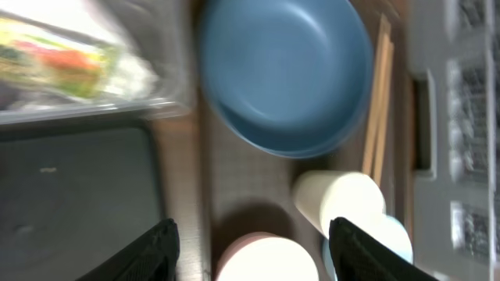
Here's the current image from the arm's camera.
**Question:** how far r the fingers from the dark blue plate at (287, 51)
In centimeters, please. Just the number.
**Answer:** 26.9

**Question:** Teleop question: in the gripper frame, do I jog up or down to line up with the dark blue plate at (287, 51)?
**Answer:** up

